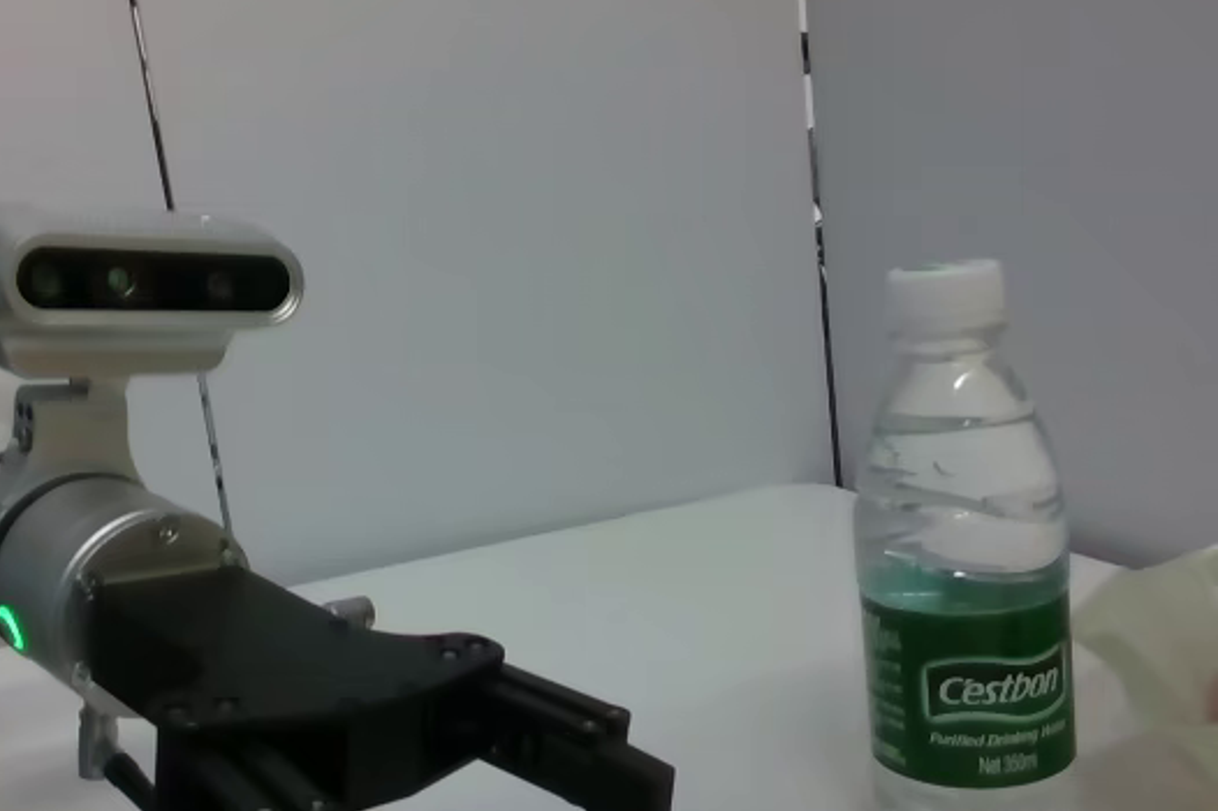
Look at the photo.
Would you mind estimating how wide the bottle cap at pixel column 943, row 300 is? Report lengths in mm. Tell me briefly.
Roughly 20 millimeters.
